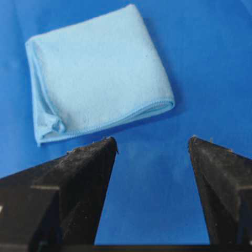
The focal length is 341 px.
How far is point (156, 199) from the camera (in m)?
0.315
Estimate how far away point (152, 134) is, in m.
0.347
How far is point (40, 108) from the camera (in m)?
0.348
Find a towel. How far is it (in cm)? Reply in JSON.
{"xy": [96, 74], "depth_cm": 36.8}
